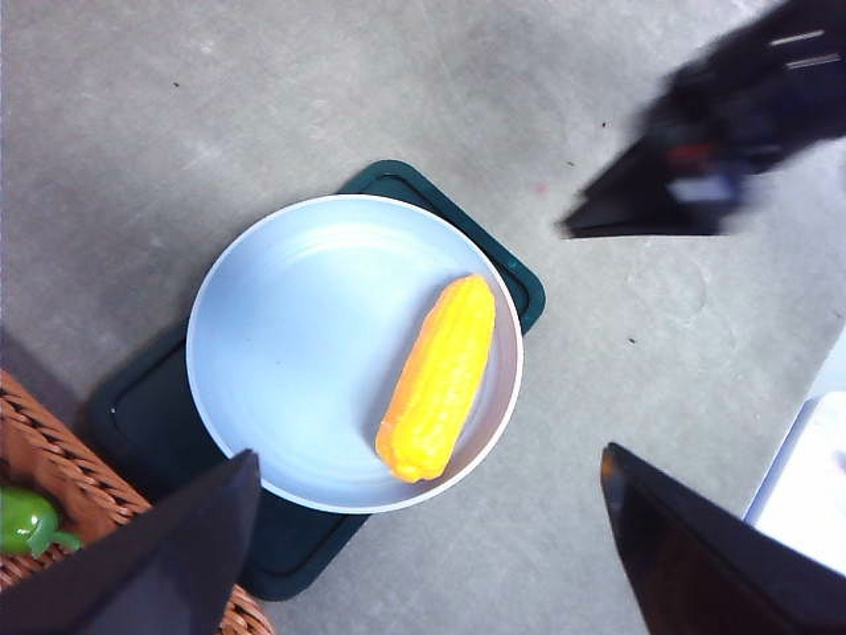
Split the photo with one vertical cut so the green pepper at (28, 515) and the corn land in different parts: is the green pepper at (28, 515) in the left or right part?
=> left
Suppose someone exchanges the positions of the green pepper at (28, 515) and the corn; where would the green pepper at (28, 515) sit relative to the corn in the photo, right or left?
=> right
